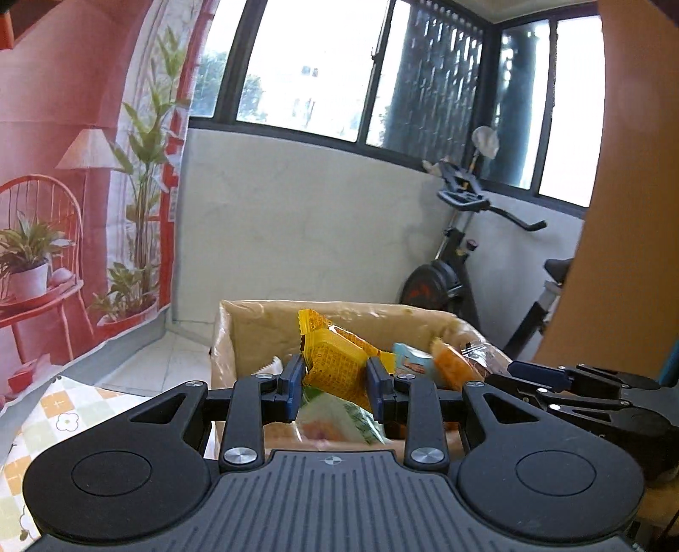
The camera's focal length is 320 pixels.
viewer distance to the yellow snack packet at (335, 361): 143mm
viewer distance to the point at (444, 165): 1357mm
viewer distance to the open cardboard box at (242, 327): 319mm
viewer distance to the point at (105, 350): 944mm
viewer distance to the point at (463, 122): 1708mm
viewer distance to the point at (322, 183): 1498mm
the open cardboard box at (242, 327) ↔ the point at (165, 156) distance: 1030mm
